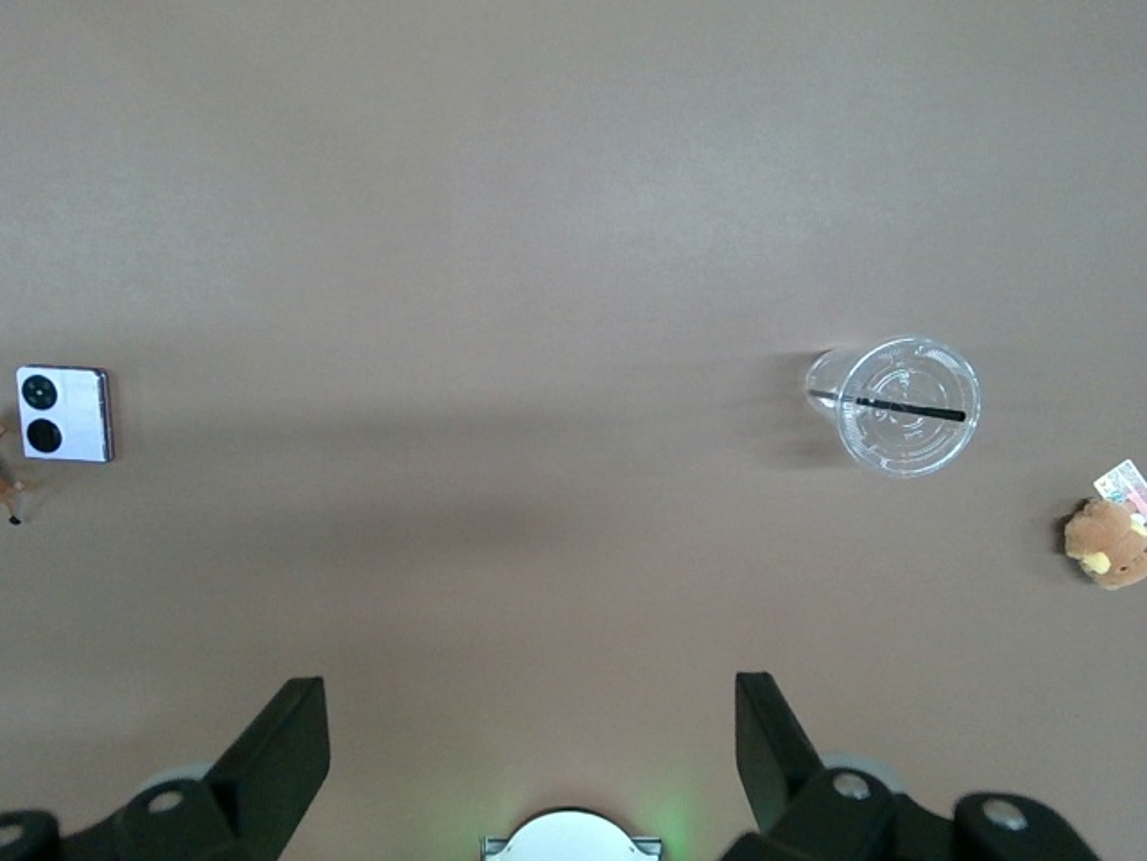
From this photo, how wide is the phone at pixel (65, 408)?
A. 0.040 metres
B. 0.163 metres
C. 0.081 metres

C

